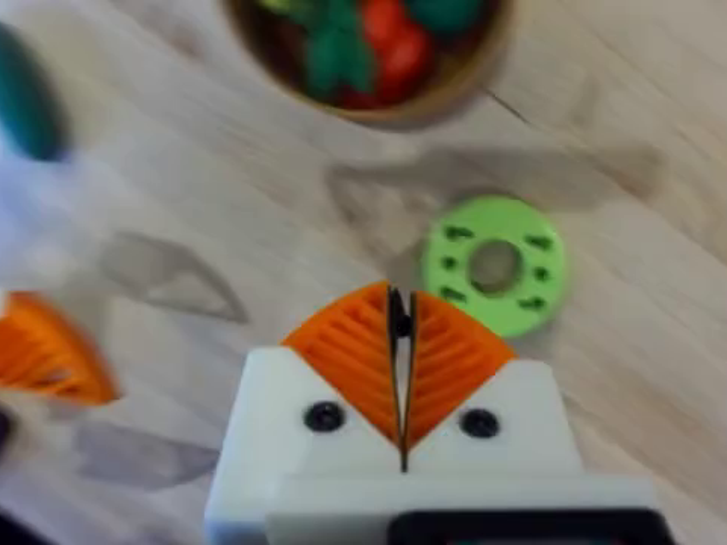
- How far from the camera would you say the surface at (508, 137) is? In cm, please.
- Approximately 34.5 cm
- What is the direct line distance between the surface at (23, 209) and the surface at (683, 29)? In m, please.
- Approximately 0.436 m
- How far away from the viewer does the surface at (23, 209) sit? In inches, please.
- Approximately 14.9 in
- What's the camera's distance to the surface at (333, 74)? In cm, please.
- Approximately 26.1 cm
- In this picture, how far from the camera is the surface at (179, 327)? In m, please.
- Approximately 0.386 m
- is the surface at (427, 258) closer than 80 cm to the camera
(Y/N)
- Y
